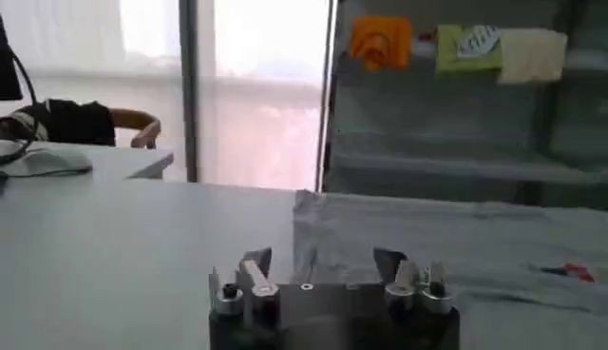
Input: The surface at [533, 193] vs the surface at [566, 264]: is the first one farther from the camera?
Output: Yes
Input: The surface at [110, 87] vs the grey cloth near [456, 238]: is the first one farther from the camera?
Output: Yes
Input: The surface at [222, 90] vs the surface at [236, 223]: is the first one farther from the camera?
Output: Yes
Input: The surface at [134, 102] vs the surface at [133, 184]: is the first one farther from the camera?
Output: Yes
